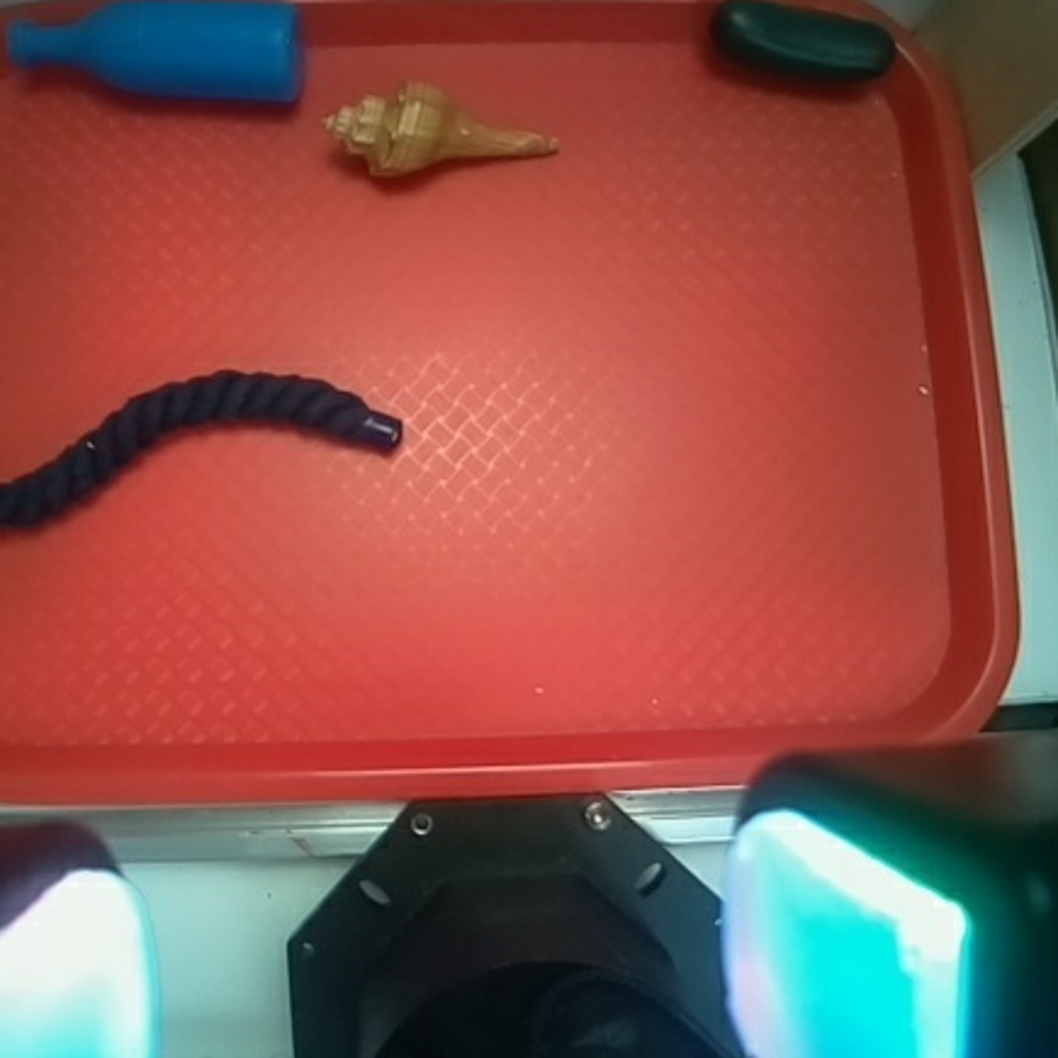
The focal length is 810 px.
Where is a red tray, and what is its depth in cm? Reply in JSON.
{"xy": [684, 529], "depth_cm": 29.0}
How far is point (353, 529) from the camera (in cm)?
28.7
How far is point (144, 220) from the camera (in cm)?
29.2
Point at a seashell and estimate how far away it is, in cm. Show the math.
Location: (419, 127)
Edge pixels: (434, 87), (445, 159)
Apparent size = √((445 - 434)² + (159 - 87)²) = 73 px
Physical size ≈ 2.4 cm
Depth = focal length × physical size / apparent size = 810 × 2.4 / 73 = 26.6 cm
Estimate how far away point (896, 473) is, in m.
0.293
